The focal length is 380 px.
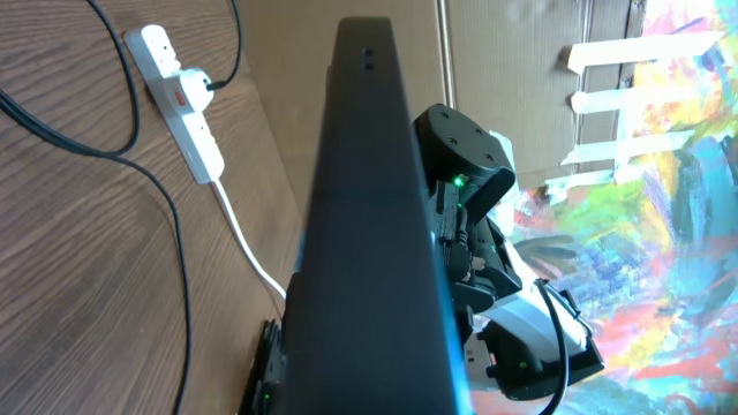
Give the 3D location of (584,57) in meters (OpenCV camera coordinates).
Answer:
(0.488, -0.345, 0.845)

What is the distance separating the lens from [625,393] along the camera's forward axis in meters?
1.574

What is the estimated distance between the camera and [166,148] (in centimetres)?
48.0

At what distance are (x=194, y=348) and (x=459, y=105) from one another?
74.7cm

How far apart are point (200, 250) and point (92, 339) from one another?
200 millimetres

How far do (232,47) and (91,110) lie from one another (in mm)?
456

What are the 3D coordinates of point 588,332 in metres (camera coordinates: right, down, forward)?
(0.241, 0.137, 0.408)

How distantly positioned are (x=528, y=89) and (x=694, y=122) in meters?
0.463

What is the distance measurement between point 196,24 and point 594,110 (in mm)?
896

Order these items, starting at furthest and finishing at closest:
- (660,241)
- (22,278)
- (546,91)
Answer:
(660,241)
(546,91)
(22,278)

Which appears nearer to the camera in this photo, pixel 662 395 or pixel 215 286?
pixel 215 286

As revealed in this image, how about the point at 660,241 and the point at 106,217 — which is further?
the point at 660,241

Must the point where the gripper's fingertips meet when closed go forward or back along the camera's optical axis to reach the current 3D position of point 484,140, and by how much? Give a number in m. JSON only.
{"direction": "forward", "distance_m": 0.146}

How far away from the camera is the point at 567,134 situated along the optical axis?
95.0 centimetres

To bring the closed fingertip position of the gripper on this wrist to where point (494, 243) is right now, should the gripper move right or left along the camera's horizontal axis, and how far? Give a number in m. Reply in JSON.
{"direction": "right", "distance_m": 0.099}

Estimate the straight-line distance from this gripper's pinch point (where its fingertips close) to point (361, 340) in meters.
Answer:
0.052

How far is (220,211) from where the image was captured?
0.593 metres

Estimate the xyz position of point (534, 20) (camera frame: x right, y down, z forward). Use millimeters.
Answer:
(355, -407, 802)

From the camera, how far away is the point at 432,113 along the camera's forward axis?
0.227m

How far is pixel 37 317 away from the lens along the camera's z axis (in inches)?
11.01

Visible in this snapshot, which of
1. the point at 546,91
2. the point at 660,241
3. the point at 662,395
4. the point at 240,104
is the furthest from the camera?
the point at 662,395

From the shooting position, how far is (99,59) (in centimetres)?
38.9

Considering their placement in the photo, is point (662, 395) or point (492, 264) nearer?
point (492, 264)

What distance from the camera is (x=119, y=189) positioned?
38.6 centimetres

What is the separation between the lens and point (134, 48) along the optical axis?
17.05 inches

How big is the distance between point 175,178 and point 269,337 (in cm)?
32.5

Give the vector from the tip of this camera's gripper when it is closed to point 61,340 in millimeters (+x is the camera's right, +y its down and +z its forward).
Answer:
(-244, 71, 199)
